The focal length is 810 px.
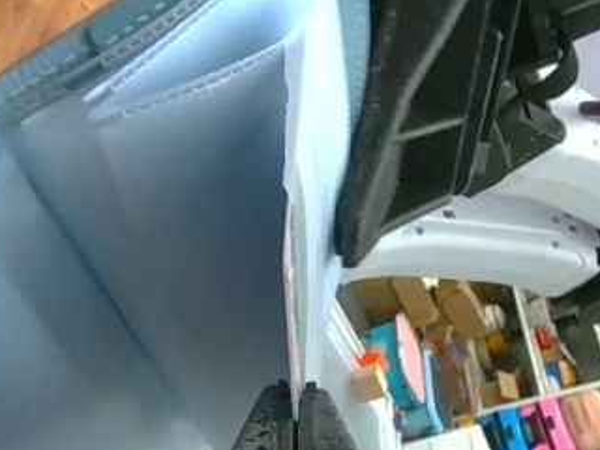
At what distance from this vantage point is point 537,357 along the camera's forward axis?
4.59 m

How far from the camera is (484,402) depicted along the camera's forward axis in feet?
15.03

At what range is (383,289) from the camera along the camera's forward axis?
4452mm

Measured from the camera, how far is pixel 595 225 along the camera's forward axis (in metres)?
0.50

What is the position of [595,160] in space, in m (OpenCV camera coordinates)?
(0.159, -0.034, 0.440)

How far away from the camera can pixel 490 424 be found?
4273 millimetres

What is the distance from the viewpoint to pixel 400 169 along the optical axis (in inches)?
9.46

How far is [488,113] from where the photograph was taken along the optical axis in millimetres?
254

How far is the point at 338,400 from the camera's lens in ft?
2.69

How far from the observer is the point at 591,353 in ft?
14.88
